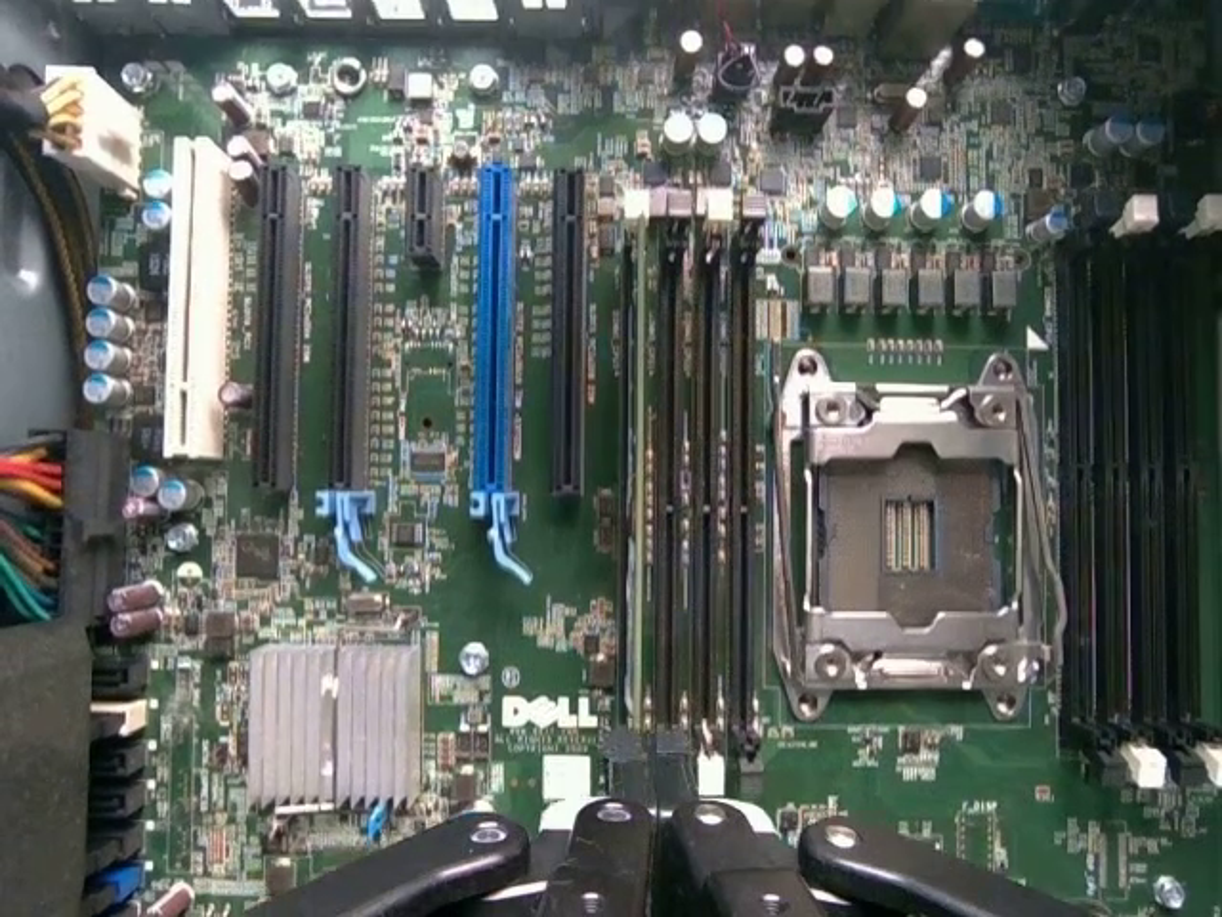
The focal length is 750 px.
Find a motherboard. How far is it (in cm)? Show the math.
Location: (592, 405)
Opposite edges: (131, 483), (1074, 460)
Apparent size = sqrt((1074 - 131)**2 + (483 - 460)**2) = 943 px
Actual size ~ 26.4 cm
Depth = focal length * actual size / apparent size = 750 * 26.4 / 943 = 21.0 cm
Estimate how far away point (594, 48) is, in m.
0.218
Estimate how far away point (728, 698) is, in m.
0.209
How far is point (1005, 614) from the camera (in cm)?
20.8
